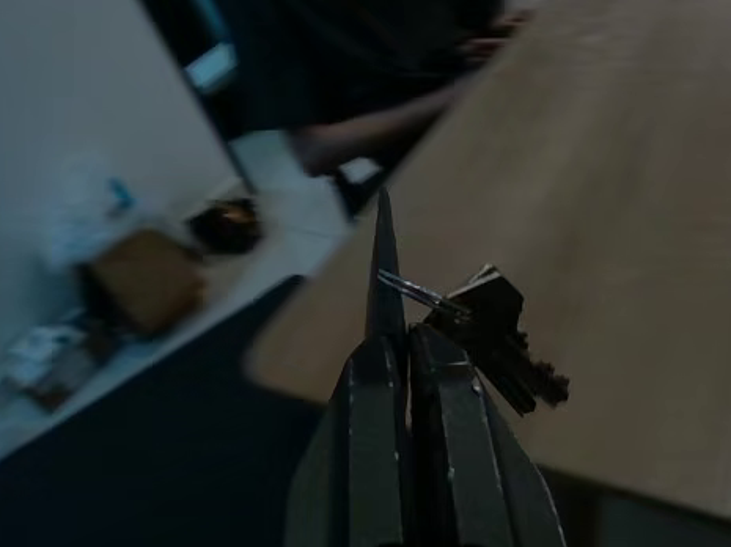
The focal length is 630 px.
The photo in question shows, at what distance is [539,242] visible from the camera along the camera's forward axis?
1.017ft

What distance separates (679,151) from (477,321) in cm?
25.9

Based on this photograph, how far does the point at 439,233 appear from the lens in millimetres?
345

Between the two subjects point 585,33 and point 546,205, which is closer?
point 546,205

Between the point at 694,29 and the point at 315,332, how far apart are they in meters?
0.321

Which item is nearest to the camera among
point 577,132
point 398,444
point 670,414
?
point 398,444

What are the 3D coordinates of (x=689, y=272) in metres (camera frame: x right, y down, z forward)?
(0.134, 0.000, 0.264)

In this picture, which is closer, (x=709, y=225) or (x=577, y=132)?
(x=709, y=225)

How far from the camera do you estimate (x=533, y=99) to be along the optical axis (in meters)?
0.420

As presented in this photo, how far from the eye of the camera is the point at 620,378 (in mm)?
238

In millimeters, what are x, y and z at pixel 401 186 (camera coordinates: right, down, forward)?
(22, -54, 397)

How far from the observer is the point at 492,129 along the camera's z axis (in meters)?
0.408

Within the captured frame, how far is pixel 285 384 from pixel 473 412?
222 millimetres

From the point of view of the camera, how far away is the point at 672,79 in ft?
1.248

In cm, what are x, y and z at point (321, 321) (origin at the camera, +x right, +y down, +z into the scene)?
(-2.3, 2.5, 32.1)

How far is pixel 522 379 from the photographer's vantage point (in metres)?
0.123

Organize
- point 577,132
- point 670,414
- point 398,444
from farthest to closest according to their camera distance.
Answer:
point 577,132, point 670,414, point 398,444

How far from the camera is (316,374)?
0.952 feet

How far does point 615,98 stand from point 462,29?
62.5 centimetres

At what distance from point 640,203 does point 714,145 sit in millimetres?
56

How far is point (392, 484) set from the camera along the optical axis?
7.0 cm

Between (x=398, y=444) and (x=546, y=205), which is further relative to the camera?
(x=546, y=205)
